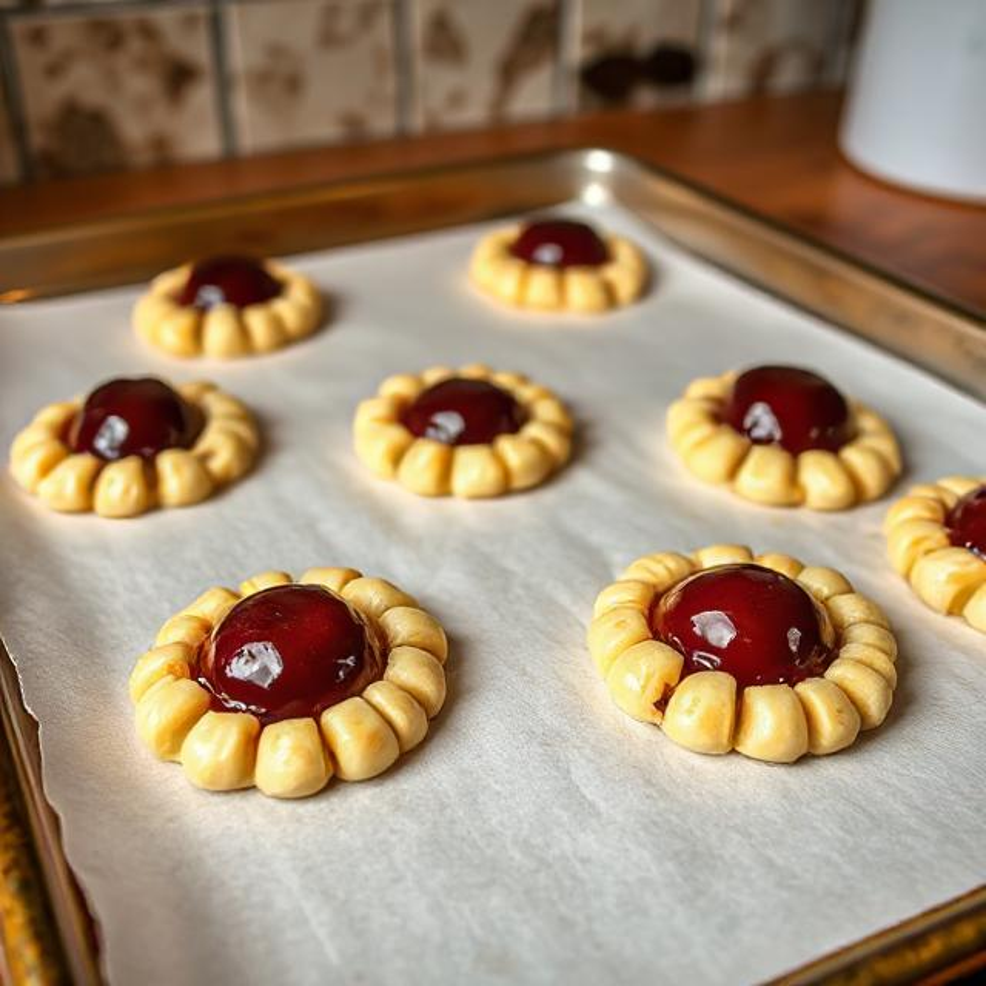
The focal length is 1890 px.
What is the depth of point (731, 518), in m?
0.46
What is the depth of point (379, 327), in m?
0.55
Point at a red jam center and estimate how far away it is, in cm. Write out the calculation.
Location: (288, 655)
Endpoints: (199, 667), (375, 641)
Apparent size = √((375 − 199)² + (667 − 641)²) = 178 px
True size ≈ 3.6 cm
Distance from the camera = focal length × true size ÷ apparent size = 1890 × 3.6 ÷ 178 = 38.2 cm
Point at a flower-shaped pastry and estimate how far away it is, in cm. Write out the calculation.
Location: (290, 683)
Endpoints: (139, 707), (447, 652)
Apparent size = √((447 − 139)² + (707 − 652)²) = 313 px
True size ≈ 6.4 cm
Distance from the camera = focal length × true size ÷ apparent size = 1890 × 6.4 ÷ 313 = 38.6 cm
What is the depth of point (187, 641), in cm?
40.0
